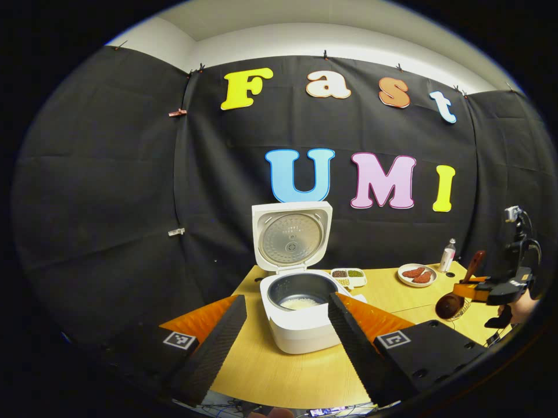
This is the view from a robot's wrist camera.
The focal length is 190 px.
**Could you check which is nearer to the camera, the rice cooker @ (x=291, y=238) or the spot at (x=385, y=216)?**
The rice cooker @ (x=291, y=238)

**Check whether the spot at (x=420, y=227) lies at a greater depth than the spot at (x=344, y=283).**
Yes

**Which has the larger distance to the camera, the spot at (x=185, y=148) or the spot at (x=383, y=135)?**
The spot at (x=185, y=148)

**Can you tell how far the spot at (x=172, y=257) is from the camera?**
About 0.833 meters

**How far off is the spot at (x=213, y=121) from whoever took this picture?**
About 0.842 meters

